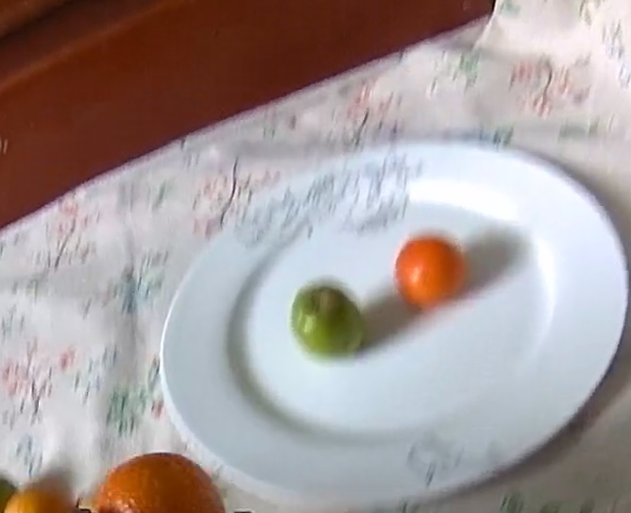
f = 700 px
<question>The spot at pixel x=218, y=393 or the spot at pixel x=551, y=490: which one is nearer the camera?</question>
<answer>The spot at pixel x=551, y=490.</answer>
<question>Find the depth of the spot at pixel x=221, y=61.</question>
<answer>42.3 cm.</answer>
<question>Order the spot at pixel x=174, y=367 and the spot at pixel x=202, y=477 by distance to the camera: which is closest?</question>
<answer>The spot at pixel x=202, y=477.</answer>
